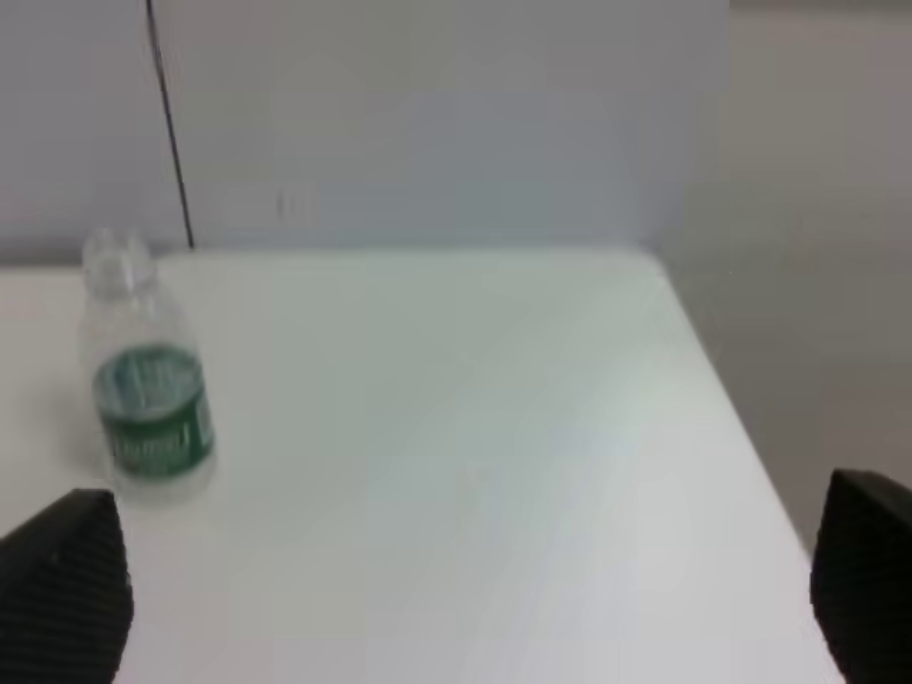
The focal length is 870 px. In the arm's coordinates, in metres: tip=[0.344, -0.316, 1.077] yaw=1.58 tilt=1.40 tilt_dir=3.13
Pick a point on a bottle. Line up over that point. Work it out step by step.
Bottle: at (140, 359)
Where the gripper would land: below the image
Gap right in the image ≈ -0.144 m
Gap up in the image ≈ 0.302 m
Image right, in the arm's axes = (cos(yaw), sin(yaw)) = (cos(1.58), sin(1.58)) = (-0.009, 1.000)
Image up, in the arm's axes = (-sin(yaw), cos(yaw)) = (-1.000, -0.009)
Move = gap right × image right + gap up × image up = -0.144 × (-0.009, 1.000) + 0.302 × (-1.000, -0.009) = (-0.301, -0.147) m
Goal = tip + move = (0.344, -0.316) + (-0.301, -0.147) = (0.043, -0.463) m
Length of the move = √((-0.301)² + (-0.147)²) = 0.335 m
Already lined up (within 0.02 m)? 0.335 ≥ 0.02, so no
